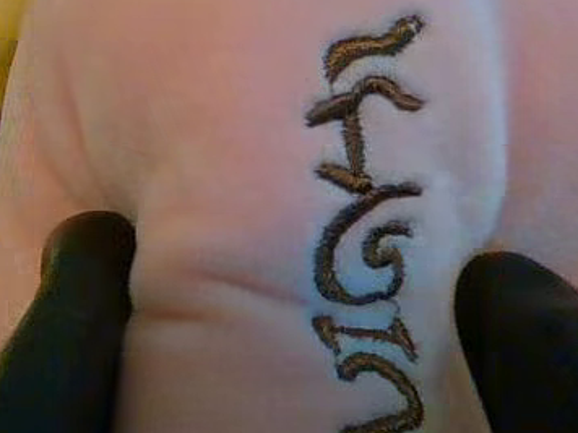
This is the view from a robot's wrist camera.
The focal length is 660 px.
What's the distance from my viewpoint to the spot at x=239, y=289, in metres? Just the number.
Answer: 0.077
What's the distance from my viewpoint to the spot at x=245, y=195, in metres? Just the number.
Answer: 0.077
What's the distance from my viewpoint to the spot at x=62, y=294, in metres? Just the number.
Answer: 0.077
What's the distance from my viewpoint to the spot at x=226, y=93, in metres? Just the number.
Answer: 0.078
What's the distance from my viewpoint to the spot at x=78, y=326, in metres? Just the number.
Answer: 0.072
What's the distance from my viewpoint to the spot at x=187, y=388, in metres? Just the number.
Answer: 0.076
